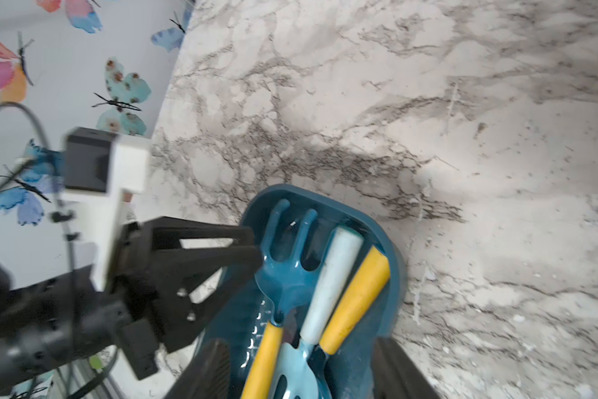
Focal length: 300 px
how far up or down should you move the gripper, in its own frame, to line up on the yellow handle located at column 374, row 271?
Down: 69 mm
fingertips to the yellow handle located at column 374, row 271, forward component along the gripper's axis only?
About 119 mm
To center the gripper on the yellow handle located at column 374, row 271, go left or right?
Right
